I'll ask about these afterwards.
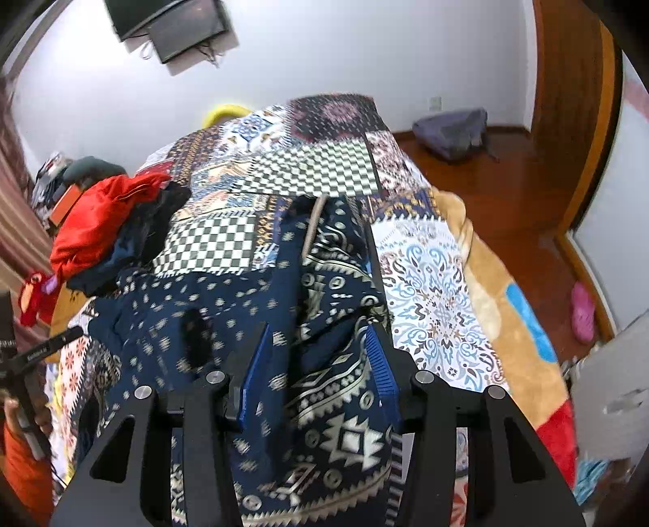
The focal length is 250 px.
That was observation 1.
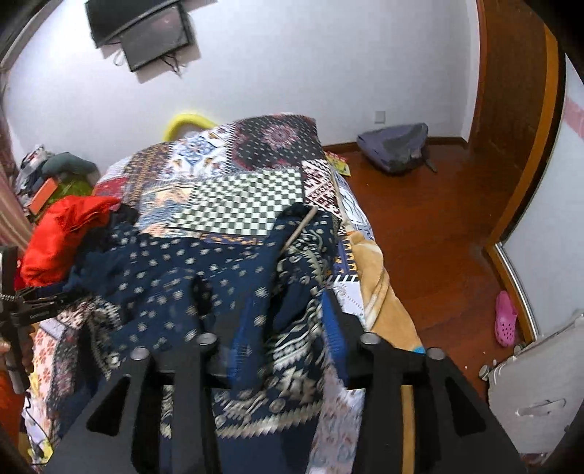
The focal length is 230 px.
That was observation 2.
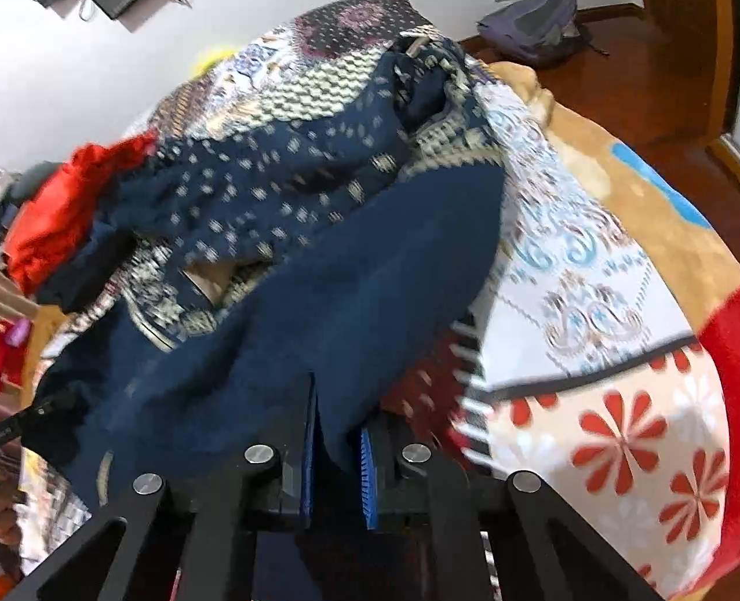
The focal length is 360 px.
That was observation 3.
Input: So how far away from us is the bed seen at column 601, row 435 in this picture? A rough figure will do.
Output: 4 inches, roughly.
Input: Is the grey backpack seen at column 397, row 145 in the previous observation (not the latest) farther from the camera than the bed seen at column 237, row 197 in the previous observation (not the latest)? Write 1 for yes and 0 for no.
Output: 1
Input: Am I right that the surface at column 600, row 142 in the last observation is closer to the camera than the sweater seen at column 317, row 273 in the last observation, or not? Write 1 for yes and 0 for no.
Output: 0
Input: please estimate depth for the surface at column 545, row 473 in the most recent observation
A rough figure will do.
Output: Roughly 4 inches.
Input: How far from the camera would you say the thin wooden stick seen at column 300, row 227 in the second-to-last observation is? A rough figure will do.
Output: Maybe 11 inches.
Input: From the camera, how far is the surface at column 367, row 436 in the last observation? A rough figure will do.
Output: Depth: 3 inches.
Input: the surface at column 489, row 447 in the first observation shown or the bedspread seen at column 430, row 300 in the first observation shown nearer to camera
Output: Pretty sure it's the surface at column 489, row 447 in the first observation shown.
